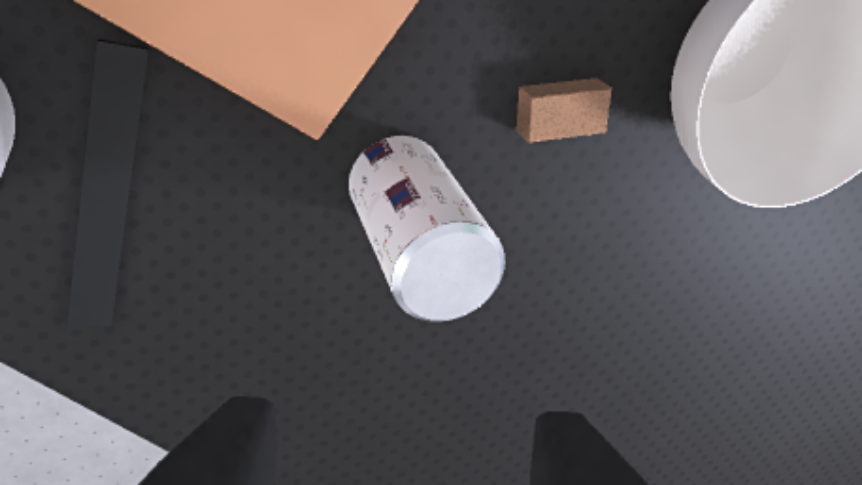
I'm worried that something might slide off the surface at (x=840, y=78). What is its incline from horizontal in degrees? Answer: 48
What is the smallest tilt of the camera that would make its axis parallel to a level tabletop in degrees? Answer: 52
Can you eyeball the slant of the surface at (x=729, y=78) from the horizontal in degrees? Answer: 0
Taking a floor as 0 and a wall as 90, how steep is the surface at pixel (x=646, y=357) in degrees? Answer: 0
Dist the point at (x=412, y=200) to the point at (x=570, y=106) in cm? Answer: 14.6
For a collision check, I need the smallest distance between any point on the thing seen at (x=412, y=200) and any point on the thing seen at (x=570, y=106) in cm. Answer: 5.9
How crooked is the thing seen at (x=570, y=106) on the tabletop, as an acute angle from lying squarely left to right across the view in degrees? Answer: 1
